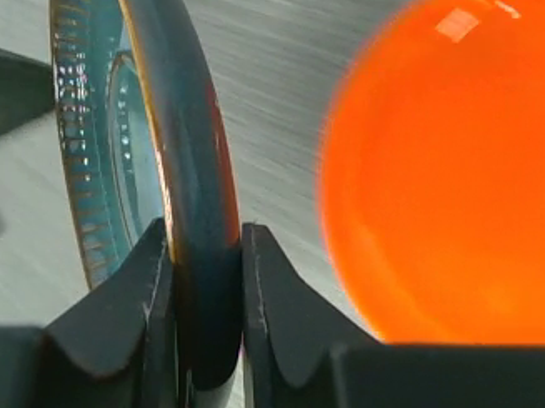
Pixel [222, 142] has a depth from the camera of 11 cm.
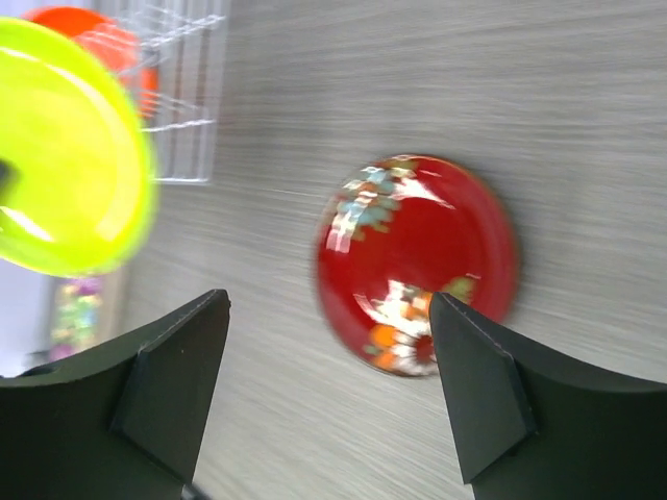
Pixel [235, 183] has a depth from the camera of 43 cm.
